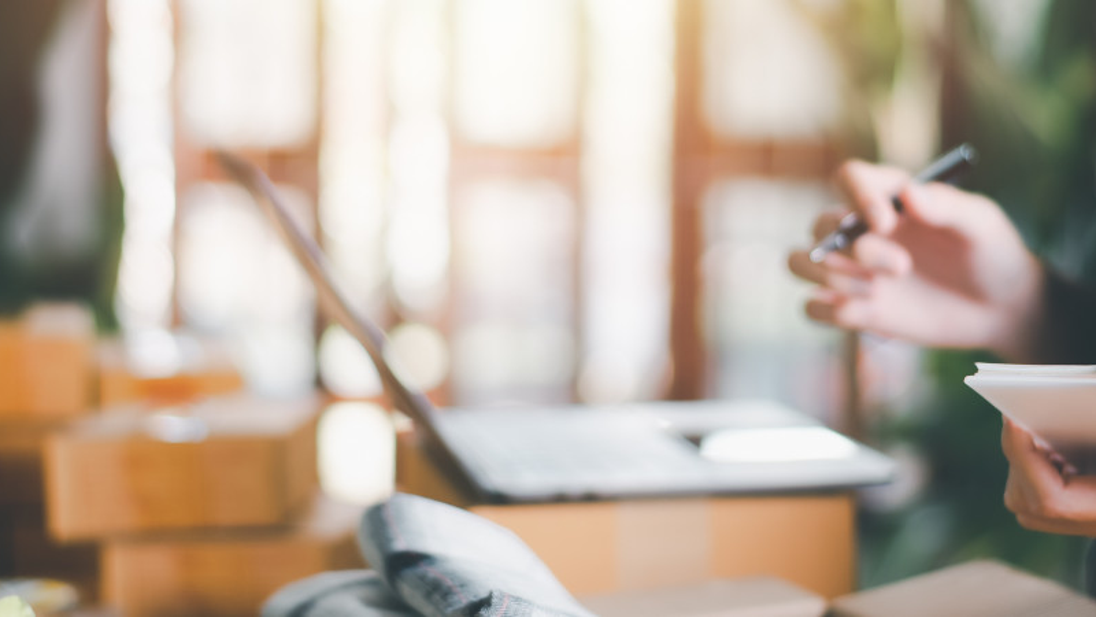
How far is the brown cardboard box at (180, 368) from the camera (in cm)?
146.6
